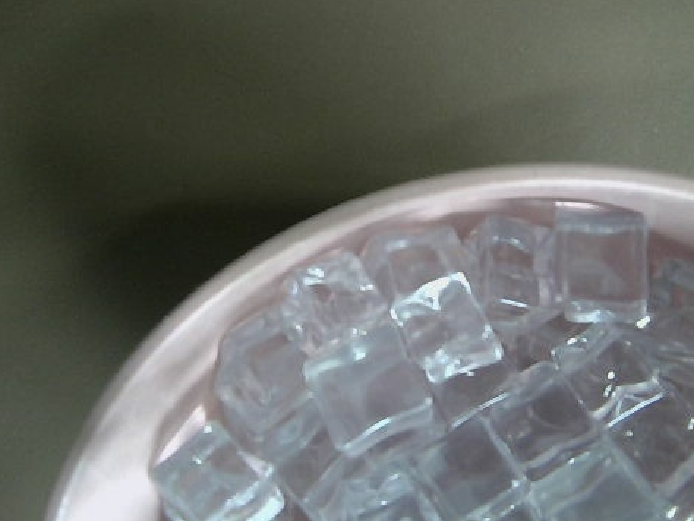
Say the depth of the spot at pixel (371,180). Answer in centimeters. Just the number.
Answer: 21.5
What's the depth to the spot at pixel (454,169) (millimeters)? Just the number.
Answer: 212
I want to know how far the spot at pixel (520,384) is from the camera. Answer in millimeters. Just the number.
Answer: 165
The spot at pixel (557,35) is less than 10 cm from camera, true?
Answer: no
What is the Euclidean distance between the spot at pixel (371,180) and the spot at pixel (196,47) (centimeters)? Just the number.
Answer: 6.9
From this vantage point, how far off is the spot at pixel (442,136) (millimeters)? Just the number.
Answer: 210
